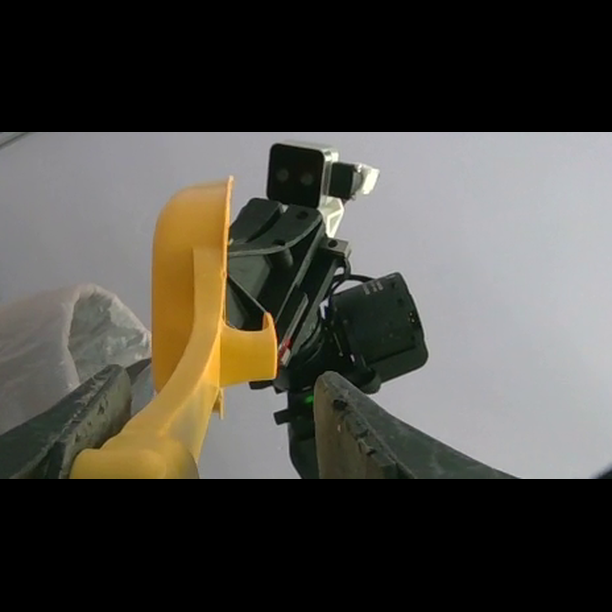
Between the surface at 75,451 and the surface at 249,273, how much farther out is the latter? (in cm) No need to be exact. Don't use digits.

twenty-three centimetres

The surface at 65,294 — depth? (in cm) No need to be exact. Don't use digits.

forty-five centimetres

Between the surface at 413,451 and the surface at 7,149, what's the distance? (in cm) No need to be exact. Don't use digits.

ninety centimetres

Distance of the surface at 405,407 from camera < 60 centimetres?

no

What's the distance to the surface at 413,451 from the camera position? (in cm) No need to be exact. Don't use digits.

nine centimetres

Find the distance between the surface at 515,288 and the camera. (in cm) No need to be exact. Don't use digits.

eighty-three centimetres

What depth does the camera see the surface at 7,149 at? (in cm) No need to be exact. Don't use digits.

eighty-one centimetres

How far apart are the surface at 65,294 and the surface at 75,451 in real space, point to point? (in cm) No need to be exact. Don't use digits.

forty centimetres

